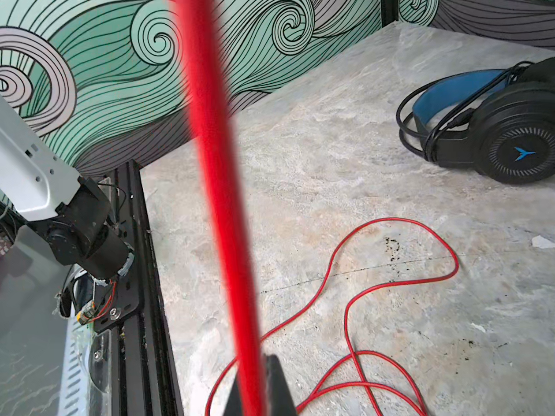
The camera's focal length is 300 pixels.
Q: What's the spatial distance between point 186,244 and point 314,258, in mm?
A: 206 millimetres
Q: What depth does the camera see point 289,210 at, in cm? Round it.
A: 44 centimetres
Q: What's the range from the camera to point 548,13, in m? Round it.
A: 0.51 metres
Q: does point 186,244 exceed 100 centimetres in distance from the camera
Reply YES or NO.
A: NO
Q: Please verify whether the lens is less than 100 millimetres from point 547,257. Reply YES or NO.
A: NO
